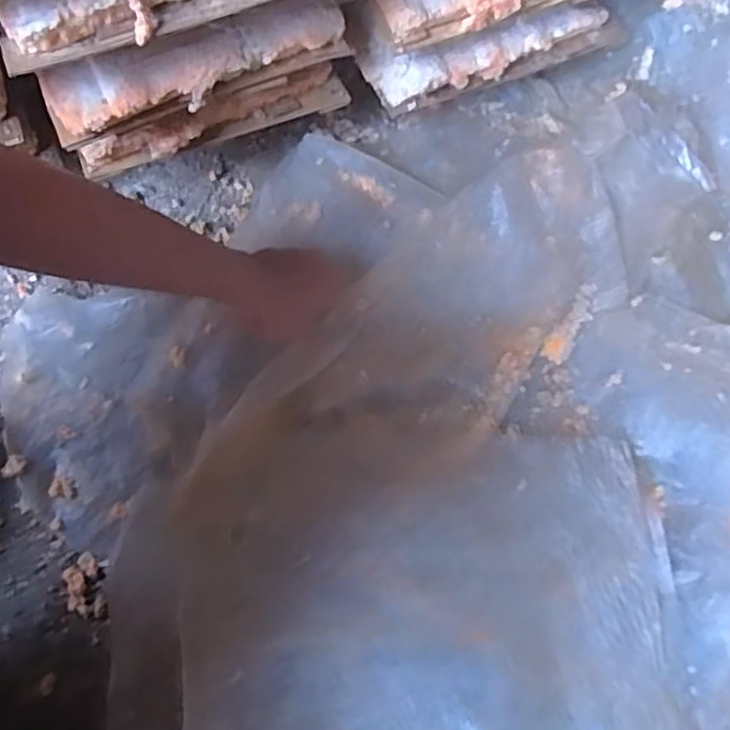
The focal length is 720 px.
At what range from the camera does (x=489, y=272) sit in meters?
0.60

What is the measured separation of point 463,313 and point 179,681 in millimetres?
337

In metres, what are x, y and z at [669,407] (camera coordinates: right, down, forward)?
(0.216, 0.024, 0.579)

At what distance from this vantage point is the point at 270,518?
0.54 m

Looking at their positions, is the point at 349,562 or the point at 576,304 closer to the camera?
the point at 349,562

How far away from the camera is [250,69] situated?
1.601 feet

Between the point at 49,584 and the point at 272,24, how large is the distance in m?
0.44

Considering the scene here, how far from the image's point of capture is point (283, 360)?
563 mm

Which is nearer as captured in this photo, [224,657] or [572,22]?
[224,657]

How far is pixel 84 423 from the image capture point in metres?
0.57

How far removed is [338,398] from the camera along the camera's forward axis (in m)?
0.57

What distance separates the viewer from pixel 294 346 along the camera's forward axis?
567mm

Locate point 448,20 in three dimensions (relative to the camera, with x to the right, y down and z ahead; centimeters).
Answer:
(6.1, -26.0, 51.9)

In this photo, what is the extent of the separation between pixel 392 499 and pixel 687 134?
38.1cm

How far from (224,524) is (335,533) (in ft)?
0.27

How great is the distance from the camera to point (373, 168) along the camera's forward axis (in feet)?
1.95

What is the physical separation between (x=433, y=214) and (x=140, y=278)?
28.5cm

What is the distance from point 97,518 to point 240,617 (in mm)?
133

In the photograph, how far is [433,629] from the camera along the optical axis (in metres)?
0.55

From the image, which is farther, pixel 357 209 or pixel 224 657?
pixel 357 209

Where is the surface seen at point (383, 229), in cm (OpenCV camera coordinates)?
(1.1, -11.5, 58.9)
